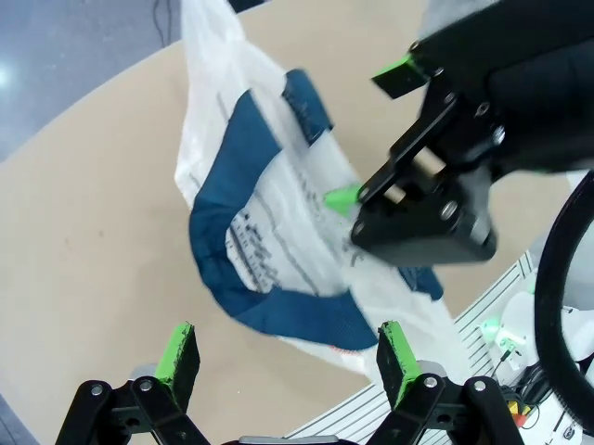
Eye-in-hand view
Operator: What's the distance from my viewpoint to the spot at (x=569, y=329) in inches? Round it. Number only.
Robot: 21
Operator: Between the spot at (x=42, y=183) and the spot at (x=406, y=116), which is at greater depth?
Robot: spot at (x=406, y=116)
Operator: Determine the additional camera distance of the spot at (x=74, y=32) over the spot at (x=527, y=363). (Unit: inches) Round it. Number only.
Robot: 21
